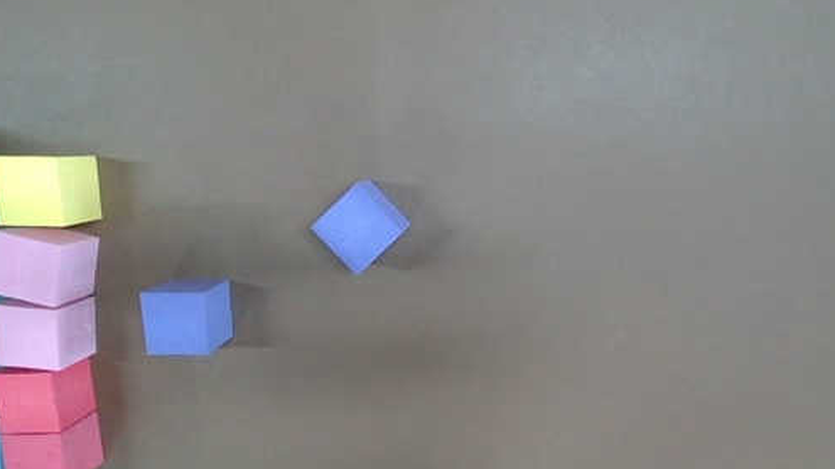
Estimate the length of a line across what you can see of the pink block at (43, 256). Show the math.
True size ~ 7.1 cm
Edges: (40, 303), (46, 228)
Size in the image = sqrt((46 - 40)**2 + (303 - 228)**2) = 75 px
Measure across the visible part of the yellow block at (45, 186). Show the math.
True size ~ 6.1 cm
Edges: (44, 224), (46, 157)
Size in the image = sqrt((46 - 44)**2 + (224 - 157)**2) = 67 px
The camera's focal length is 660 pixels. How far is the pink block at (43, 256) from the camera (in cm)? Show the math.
Depth = focal length * true size / size in the image = 660 * 7.1 / 75 = 62.5 cm
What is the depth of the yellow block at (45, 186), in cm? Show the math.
Depth = focal length * true size / size in the image = 660 * 6.1 / 67 = 60.1 cm
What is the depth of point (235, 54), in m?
0.615
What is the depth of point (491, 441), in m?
0.690
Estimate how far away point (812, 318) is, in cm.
66.1
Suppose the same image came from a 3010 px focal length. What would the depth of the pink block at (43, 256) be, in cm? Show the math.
Depth = focal length * true size / size in the image = 3010 * 7.1 / 75 = 284.9 cm
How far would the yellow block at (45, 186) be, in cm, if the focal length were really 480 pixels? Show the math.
Depth = focal length * true size / size in the image = 480 * 6.1 / 67 = 43.7 cm
